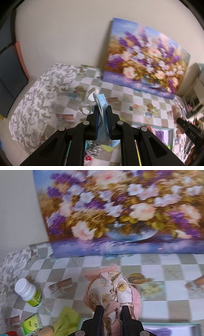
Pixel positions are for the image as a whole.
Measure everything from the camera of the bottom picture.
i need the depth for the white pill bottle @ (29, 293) about 32.3 cm
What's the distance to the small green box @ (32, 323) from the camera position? about 29.8 cm
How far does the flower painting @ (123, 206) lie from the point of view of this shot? about 37.4 cm
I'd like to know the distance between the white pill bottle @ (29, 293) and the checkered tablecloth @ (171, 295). about 40.4 cm
